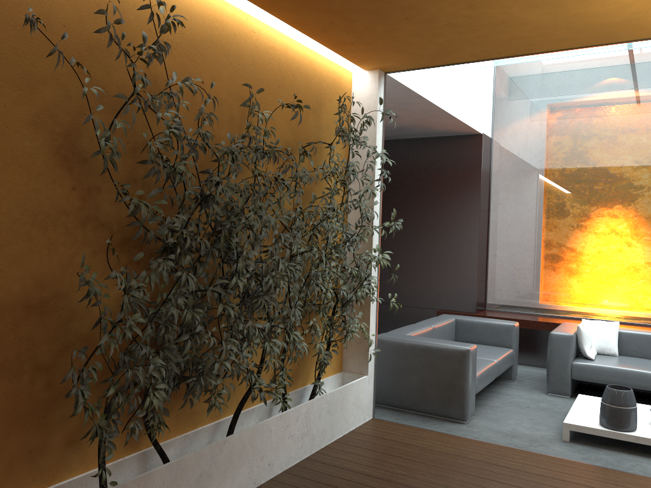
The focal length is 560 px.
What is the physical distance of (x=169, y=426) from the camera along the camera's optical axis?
318 centimetres

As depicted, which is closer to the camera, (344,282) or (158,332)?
(158,332)

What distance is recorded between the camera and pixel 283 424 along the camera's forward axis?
3723mm

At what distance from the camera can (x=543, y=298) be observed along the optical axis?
755cm

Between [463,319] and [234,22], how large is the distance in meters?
4.41

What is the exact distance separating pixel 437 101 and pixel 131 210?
4293 mm

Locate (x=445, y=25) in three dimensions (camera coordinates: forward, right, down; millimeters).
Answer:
(3728, 797, -1448)

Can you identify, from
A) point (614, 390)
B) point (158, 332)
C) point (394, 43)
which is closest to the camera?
point (158, 332)

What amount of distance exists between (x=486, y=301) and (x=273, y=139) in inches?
198

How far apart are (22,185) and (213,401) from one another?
4.34 feet

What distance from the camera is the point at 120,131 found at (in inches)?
111

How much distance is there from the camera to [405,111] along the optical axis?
6.33 meters

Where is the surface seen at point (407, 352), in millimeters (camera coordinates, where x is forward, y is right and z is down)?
(5091, 738, 985)

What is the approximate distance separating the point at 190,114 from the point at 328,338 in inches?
83.5

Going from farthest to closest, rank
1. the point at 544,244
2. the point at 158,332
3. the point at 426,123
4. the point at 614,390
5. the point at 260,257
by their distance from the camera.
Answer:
the point at 544,244
the point at 426,123
the point at 614,390
the point at 260,257
the point at 158,332

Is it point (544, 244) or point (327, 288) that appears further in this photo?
point (544, 244)

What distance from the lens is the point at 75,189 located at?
8.60 feet

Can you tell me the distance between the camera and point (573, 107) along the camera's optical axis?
24.2ft

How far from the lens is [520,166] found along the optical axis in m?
7.70

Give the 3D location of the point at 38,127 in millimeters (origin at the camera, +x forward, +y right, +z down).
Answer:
(2453, -1249, -508)

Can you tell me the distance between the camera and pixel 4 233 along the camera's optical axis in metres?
2.34

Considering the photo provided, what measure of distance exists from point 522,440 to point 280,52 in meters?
3.52
